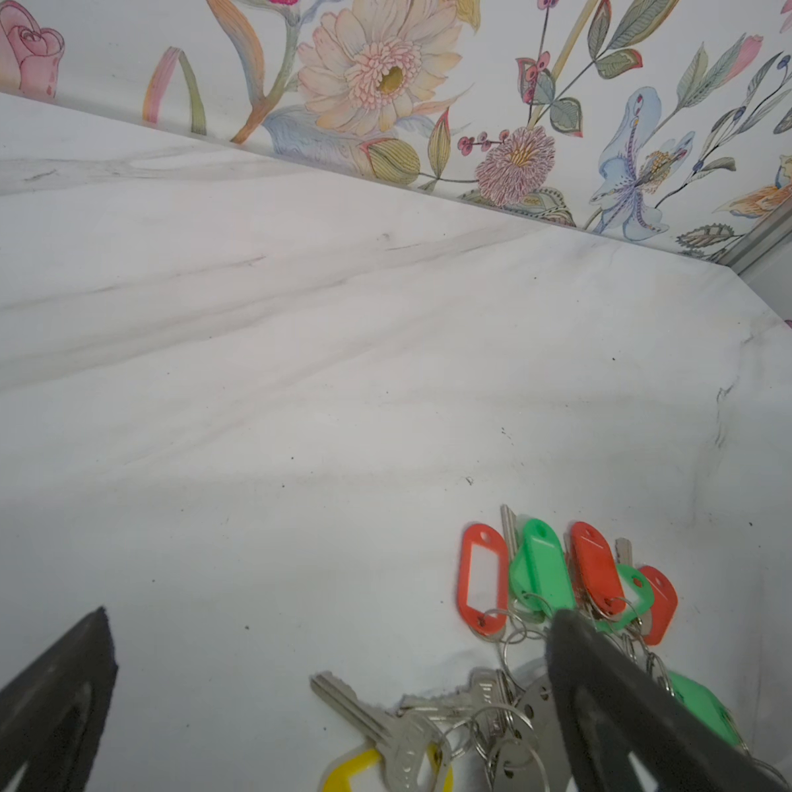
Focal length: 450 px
Query: Which side would I find the green plastic key tag at (x=538, y=567) on relative to my fingers, left or right?
Result: Right.
Query: What advance is still needed to bring the fingertips level with the green plastic key tag at (x=538, y=567)?
Result: 92 millimeters.
